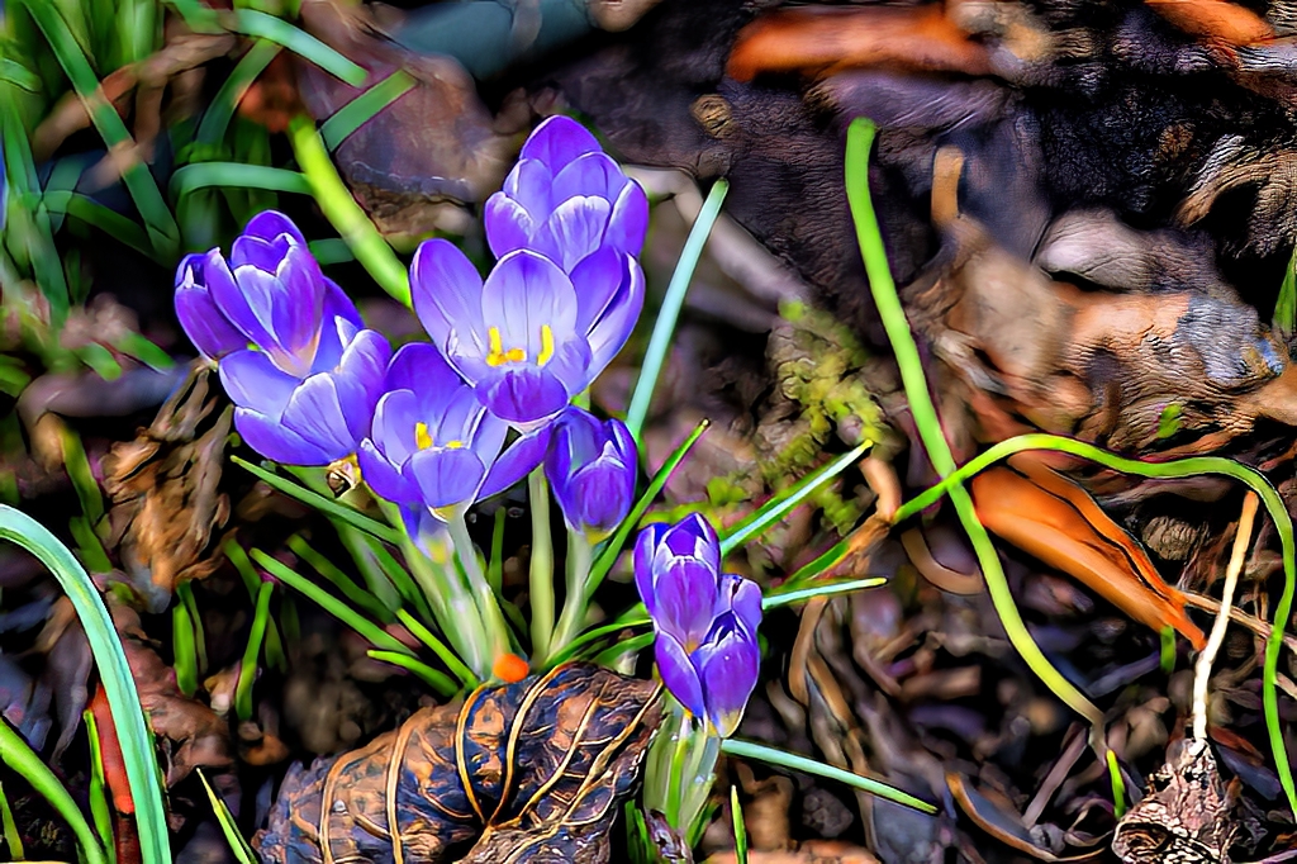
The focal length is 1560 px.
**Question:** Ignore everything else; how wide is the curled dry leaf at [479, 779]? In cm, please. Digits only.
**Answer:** 2.9

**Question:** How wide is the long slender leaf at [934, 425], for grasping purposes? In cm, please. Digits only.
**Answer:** 0.4

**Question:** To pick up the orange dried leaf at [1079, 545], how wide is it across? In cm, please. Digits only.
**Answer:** 1.4

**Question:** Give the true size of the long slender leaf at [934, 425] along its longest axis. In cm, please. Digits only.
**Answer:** 13.4

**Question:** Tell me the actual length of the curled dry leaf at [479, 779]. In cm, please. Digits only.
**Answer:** 7.5

